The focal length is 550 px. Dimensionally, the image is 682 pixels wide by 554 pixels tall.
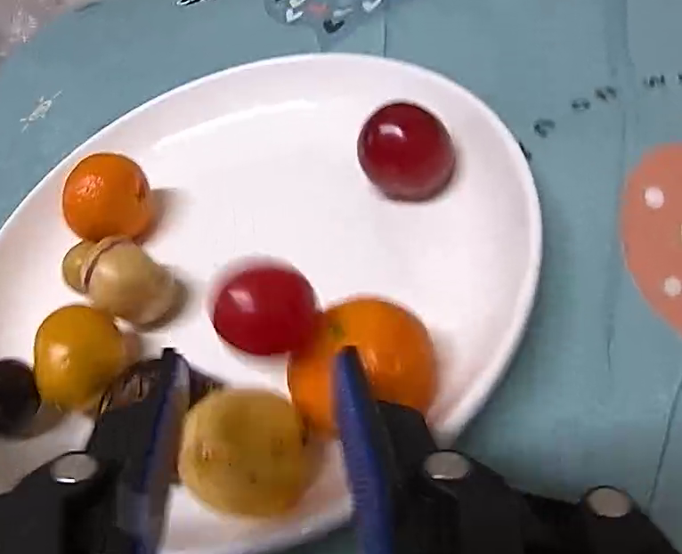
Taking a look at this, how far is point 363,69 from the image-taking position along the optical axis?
10.15 inches

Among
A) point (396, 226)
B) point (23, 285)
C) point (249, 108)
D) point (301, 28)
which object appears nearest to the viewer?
point (396, 226)

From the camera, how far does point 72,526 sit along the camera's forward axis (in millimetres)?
63

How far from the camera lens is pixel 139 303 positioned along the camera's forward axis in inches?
7.93

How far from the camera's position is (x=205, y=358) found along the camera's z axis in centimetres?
20.6

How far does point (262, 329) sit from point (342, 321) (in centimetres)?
2.3

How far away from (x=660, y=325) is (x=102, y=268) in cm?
20.6

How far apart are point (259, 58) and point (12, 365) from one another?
0.25 metres

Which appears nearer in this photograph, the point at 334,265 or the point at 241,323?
the point at 241,323

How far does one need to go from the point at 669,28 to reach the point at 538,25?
8.4cm

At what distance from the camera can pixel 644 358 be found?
0.16m

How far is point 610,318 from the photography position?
175mm

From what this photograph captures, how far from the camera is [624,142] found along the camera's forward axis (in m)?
0.22

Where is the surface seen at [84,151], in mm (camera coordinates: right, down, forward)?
(-145, -70, 280)

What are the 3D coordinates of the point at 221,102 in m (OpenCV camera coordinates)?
(-0.065, -0.096, 0.287)

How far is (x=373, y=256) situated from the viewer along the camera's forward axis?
0.22 meters

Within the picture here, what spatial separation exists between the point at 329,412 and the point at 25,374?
0.12 m

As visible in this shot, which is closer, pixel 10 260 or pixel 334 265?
pixel 334 265

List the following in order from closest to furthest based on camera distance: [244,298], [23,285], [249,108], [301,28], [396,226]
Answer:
1. [244,298]
2. [396,226]
3. [23,285]
4. [249,108]
5. [301,28]

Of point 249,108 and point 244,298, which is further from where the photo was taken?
point 249,108

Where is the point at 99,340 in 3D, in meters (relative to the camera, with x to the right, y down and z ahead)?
(-0.087, 0.025, 0.184)

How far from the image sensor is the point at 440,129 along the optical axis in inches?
8.31

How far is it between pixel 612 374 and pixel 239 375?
0.13 metres
